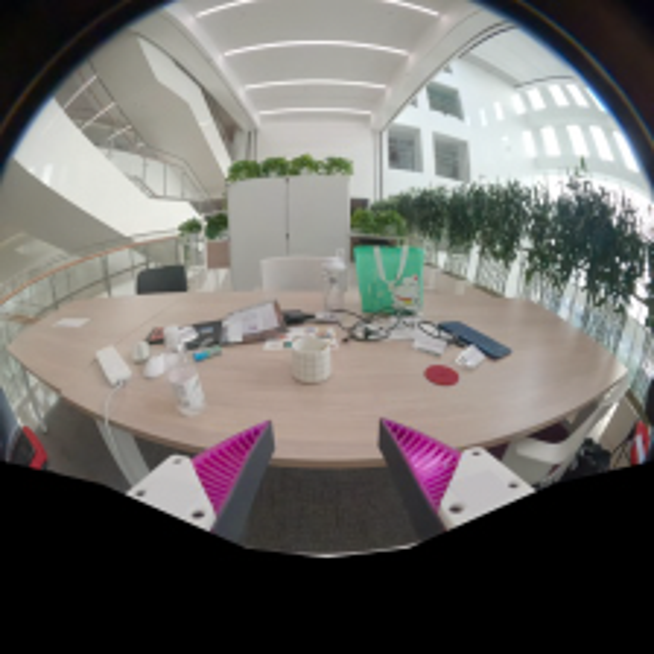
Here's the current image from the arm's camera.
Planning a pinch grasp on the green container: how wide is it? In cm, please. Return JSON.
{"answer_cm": 22.6}
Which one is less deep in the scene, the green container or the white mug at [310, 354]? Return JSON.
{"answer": "white mug"}
